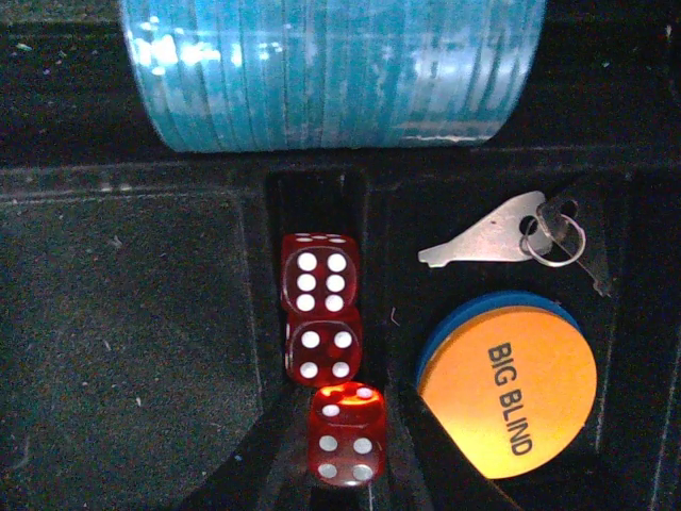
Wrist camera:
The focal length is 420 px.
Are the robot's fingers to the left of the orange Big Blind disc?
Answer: Yes.
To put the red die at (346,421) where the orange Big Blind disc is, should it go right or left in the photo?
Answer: right
